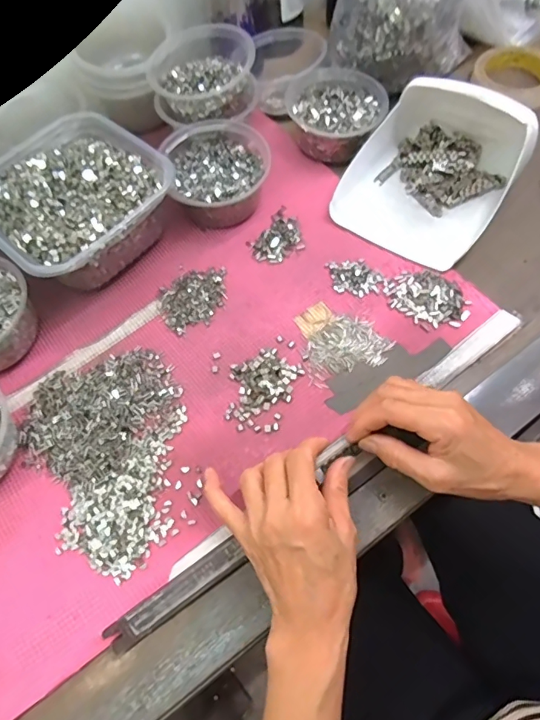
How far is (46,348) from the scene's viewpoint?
0.47m

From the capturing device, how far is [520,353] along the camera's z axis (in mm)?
427

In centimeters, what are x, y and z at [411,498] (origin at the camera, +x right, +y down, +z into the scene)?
(11.4, 11.2, 38.2)

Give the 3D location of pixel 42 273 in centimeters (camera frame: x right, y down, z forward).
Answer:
(-20.5, -7.8, 42.6)

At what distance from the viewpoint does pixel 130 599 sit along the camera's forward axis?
0.35m

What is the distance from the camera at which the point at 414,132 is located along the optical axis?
0.55 metres

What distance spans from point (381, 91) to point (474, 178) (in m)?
0.14

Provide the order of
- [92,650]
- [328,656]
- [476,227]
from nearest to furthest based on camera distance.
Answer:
[328,656] → [92,650] → [476,227]

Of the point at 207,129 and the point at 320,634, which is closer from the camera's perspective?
the point at 320,634

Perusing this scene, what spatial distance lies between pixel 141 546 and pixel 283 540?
0.424ft

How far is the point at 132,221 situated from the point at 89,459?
221 millimetres

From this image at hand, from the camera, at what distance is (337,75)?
0.58 meters

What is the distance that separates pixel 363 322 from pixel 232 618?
10.76 inches

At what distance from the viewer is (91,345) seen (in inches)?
18.23

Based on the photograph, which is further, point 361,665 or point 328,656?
point 361,665

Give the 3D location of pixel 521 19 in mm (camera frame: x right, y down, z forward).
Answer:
(334, -454, 629)

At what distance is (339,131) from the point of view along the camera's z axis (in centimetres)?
51.1

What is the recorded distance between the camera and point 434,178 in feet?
1.69

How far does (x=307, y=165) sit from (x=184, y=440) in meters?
0.35

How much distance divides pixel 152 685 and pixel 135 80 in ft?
1.92

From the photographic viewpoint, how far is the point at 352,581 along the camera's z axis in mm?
317

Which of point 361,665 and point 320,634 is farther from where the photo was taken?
point 361,665

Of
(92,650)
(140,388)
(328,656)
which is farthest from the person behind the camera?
(140,388)
